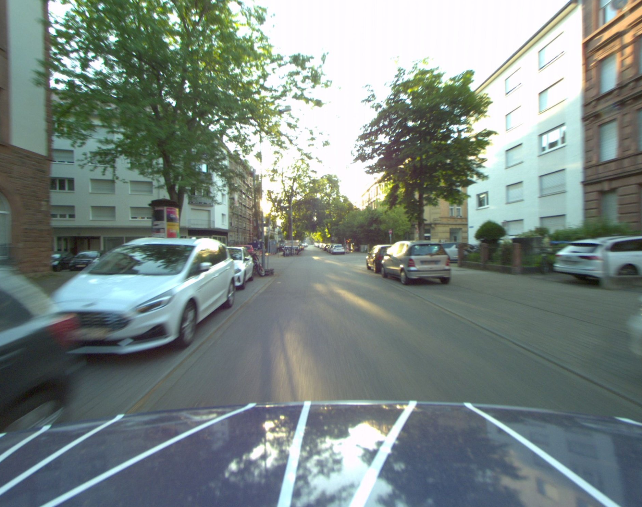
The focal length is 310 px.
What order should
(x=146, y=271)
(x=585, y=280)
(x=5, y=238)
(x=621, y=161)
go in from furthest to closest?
(x=621, y=161), (x=5, y=238), (x=585, y=280), (x=146, y=271)

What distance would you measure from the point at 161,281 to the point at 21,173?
41.4 feet

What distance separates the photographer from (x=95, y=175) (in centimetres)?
3016

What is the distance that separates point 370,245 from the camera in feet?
154

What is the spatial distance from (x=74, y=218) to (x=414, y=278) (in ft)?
112

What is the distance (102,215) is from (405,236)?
41.0 meters

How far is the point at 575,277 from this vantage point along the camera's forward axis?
409 inches

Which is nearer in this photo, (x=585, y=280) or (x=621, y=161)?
(x=585, y=280)

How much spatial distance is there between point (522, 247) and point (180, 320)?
16798mm

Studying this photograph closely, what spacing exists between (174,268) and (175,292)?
107 inches

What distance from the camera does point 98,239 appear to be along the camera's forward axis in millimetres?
33348

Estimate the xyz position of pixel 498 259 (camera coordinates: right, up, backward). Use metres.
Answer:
(8.92, -0.27, -16.22)

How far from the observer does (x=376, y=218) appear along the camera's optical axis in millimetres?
43851

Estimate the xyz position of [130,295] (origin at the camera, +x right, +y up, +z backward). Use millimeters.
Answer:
(-2608, -575, -4147)

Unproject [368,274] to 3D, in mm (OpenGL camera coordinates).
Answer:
(2407, -1113, -16427)

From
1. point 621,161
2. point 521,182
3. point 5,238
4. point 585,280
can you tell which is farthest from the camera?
point 521,182

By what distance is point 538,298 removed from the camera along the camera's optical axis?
29.1 feet

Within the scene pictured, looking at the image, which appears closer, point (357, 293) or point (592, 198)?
point (357, 293)

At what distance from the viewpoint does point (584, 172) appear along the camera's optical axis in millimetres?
17922

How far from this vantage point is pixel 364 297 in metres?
9.48

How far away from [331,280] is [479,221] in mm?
20860

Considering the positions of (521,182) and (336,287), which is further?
(521,182)

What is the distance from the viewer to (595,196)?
1731 centimetres
